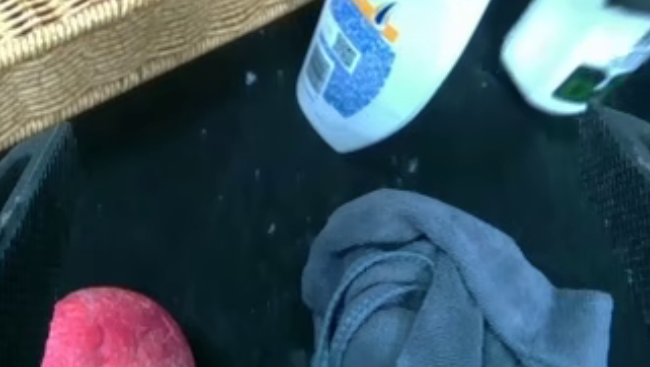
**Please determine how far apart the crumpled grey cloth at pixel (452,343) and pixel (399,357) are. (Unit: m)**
Just about 0.02 m.

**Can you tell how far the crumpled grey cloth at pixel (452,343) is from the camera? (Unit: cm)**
Estimated at 23 cm.

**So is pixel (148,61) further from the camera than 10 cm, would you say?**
yes

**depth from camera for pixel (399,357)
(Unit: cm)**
23 cm or so.

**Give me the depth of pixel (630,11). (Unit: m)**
Maybe 0.25 m.

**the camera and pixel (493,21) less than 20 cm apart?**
no

